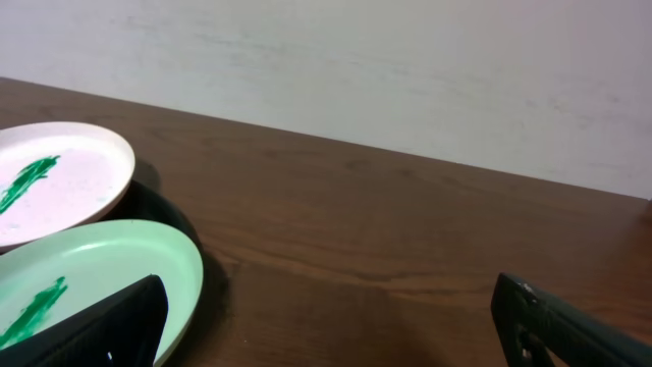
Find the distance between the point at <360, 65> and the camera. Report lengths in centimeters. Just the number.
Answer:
54
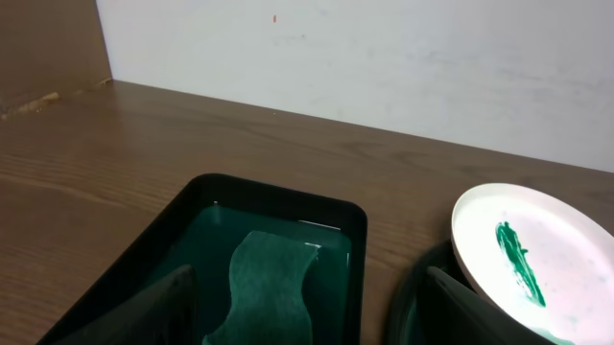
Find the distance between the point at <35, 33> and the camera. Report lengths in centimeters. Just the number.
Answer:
49
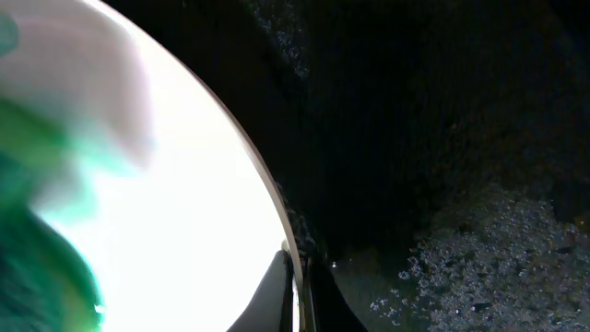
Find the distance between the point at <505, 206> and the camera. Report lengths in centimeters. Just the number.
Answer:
8
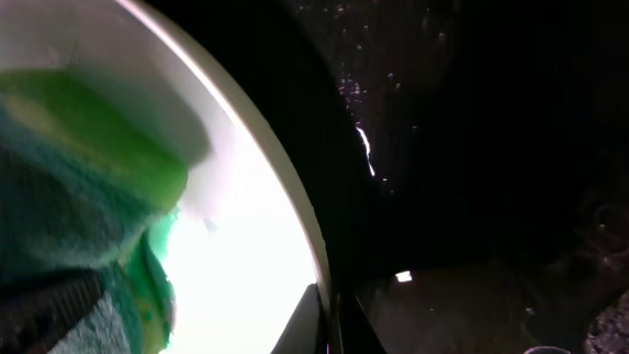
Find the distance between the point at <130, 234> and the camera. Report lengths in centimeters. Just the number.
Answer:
10
